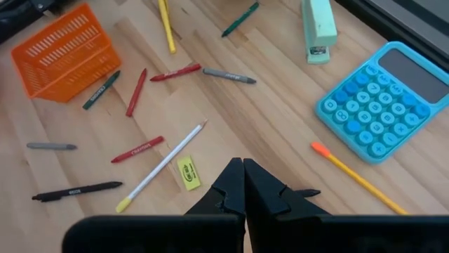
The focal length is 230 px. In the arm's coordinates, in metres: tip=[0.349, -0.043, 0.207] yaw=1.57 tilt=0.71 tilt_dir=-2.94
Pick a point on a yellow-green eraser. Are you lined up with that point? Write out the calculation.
Yellow-green eraser: pixel (189, 175)
Going straight down, the gripper lands at: (256, 193)
Gap right in the picture ≈ -0.093 m
Gap up in the picture ≈ 0.025 m
Picture right, in the arm's axes = (cos(yaw), sin(yaw)) = (cos(1.57), sin(1.57)) = (0.001, 1.000)
Picture up, in the arm's axes = (-sin(yaw), cos(yaw)) = (-1.000, 0.001)
Move = gap right * picture right + gap up * picture up = -0.093 * (0.001, 1.000) + 0.025 * (-1.000, 0.001) = (-0.025, -0.093) m
New position = tip + move = (0.349, -0.043) + (-0.025, -0.093) = (0.324, -0.136) m
Distance to move = sqrt((-0.025)^2 + (-0.093)^2) = 0.096 m
Lined up (within 0.02 m)? 0.096 >= 0.02, so no
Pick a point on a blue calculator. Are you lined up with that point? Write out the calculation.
Blue calculator: pixel (390, 97)
Going straight down, the gripper lands at: (256, 193)
Gap right in the picture ≈ 0.181 m
Gap up in the picture ≈ 0.118 m
Picture right, in the arm's axes = (cos(yaw), sin(yaw)) = (cos(1.57), sin(1.57)) = (0.001, 1.000)
Picture up, in the arm's axes = (-sin(yaw), cos(yaw)) = (-1.000, 0.001)
Move = gap right * picture right + gap up * picture up = 0.181 * (0.001, 1.000) + 0.118 * (-1.000, 0.001) = (-0.118, 0.181) m
New position = tip + move = (0.349, -0.043) + (-0.118, 0.181) = (0.231, 0.138) m
Distance to move = sqrt((-0.118)^2 + 0.181^2) = 0.216 m
Lined up (within 0.02 m)? 0.216 >= 0.02, so no
